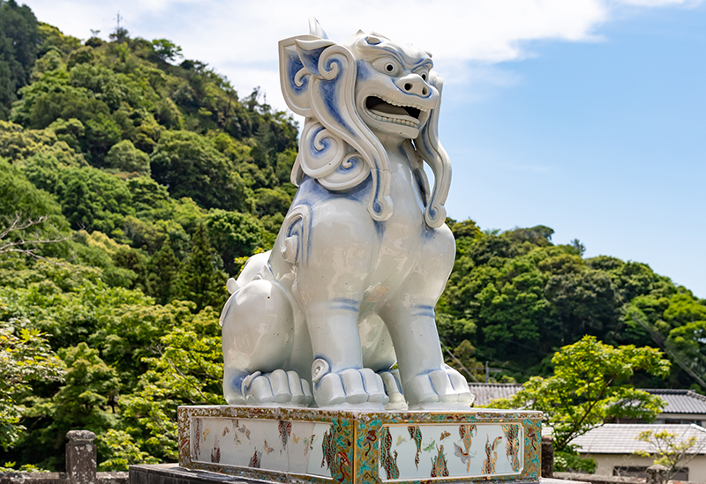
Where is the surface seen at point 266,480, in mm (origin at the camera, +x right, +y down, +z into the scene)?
(-386, 1074, 3076)

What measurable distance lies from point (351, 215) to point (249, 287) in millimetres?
727

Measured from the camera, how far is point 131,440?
12.3 metres

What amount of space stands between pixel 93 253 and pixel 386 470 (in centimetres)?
2968

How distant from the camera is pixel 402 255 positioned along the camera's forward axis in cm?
322

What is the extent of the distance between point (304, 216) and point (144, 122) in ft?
185

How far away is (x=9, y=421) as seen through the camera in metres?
8.92

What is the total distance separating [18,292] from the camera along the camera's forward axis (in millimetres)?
17703

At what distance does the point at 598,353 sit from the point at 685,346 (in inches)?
1006

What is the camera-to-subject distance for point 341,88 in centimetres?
327

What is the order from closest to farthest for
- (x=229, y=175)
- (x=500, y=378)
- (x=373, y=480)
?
(x=373, y=480)
(x=500, y=378)
(x=229, y=175)

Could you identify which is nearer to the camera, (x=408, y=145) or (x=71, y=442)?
(x=408, y=145)

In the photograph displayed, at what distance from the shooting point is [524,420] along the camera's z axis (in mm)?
3213

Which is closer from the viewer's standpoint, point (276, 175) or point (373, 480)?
point (373, 480)

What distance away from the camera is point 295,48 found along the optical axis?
3.50 metres

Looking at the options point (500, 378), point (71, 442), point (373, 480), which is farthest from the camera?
point (500, 378)

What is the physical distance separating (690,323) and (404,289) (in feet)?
116

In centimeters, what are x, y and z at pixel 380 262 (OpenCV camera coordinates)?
(13, 10, 321)

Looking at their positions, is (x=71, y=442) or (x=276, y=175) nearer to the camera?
(x=71, y=442)

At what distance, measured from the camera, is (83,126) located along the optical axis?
5125 cm

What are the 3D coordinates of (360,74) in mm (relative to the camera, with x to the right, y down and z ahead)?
(36, -801, 3273)

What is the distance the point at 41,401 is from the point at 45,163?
29.3 metres

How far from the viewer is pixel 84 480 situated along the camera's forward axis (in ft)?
27.2
